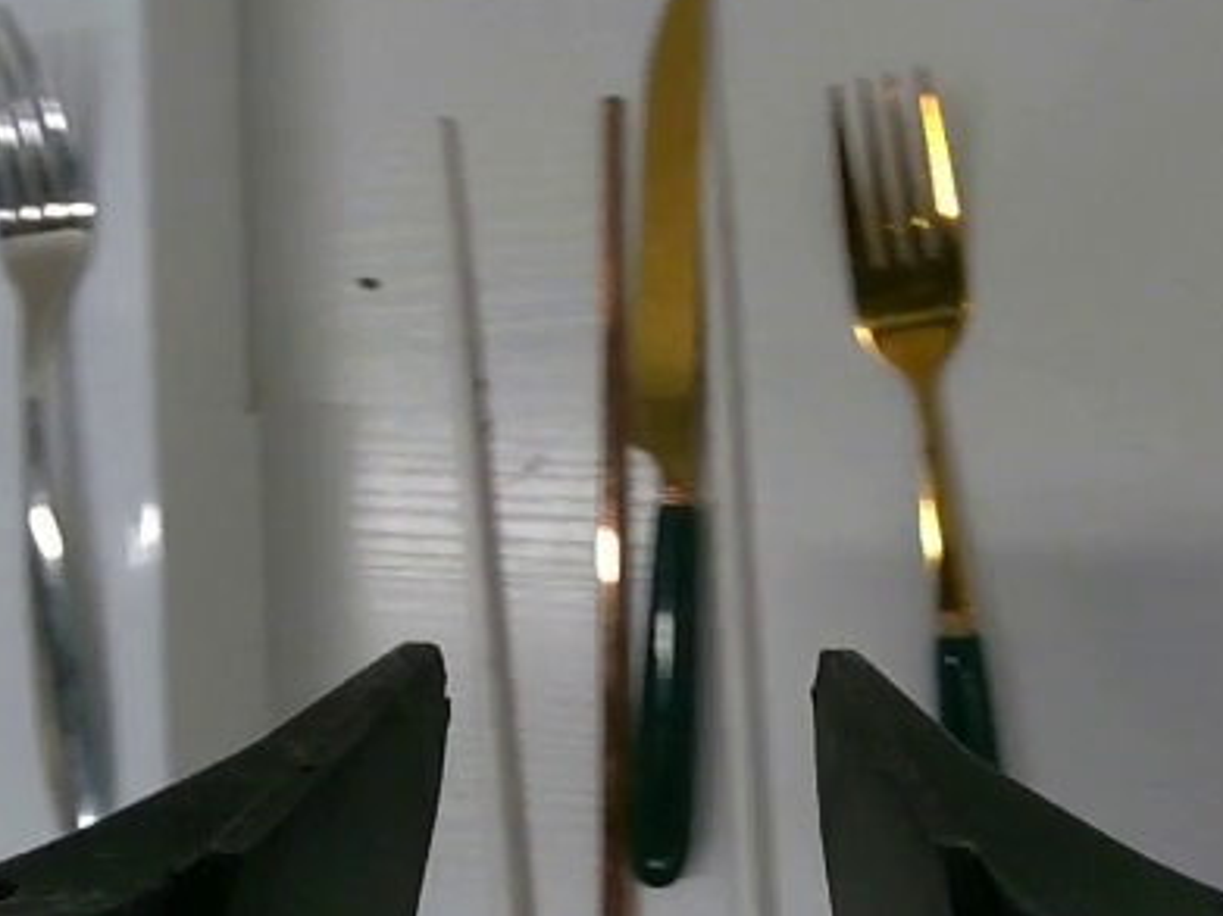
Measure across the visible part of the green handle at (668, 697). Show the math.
Actual size ~ 8.1 cm
Edge pixels: (657, 886), (680, 505)
Size in the image = sqrt((680 - 657)**2 + (886 - 505)**2) = 382 px
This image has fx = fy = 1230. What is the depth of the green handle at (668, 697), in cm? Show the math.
Distance = focal length * actual size / size in the image = 1230 * 8.1 / 382 = 26.1 cm
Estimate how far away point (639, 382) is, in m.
0.264
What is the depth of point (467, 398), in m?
0.274
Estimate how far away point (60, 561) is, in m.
0.290
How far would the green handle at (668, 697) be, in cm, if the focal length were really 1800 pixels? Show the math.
Distance = focal length * actual size / size in the image = 1800 * 8.1 / 382 = 38.2 cm
